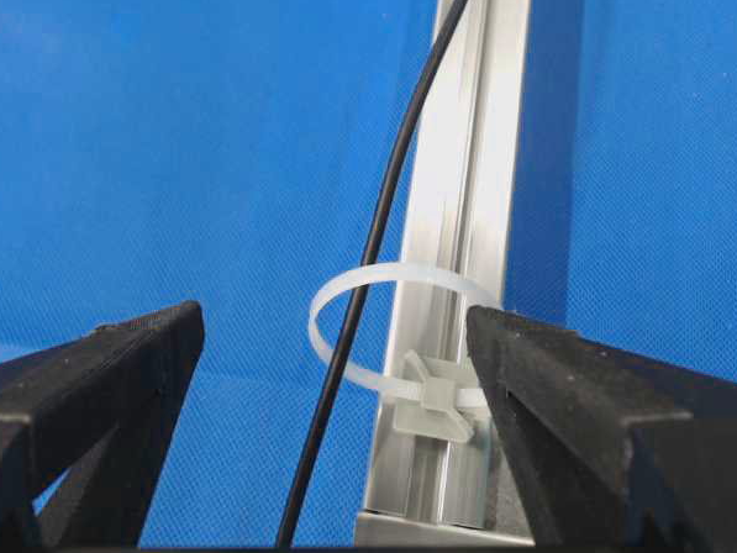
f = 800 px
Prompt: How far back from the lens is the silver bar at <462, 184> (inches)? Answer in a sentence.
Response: Measured from the camera, the silver bar at <462, 184> is 8.8 in away.

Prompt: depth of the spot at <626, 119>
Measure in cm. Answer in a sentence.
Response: The spot at <626, 119> lies at roughly 26.7 cm from the camera.

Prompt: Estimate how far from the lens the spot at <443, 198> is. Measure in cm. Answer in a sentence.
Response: The depth of the spot at <443, 198> is 22.3 cm.

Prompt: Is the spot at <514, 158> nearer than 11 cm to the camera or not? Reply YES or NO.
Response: NO

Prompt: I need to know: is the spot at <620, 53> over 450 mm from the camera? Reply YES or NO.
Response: NO

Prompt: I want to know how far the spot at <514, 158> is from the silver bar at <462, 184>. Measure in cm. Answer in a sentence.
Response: As the crow flies, the spot at <514, 158> to the silver bar at <462, 184> is 1.6 cm.

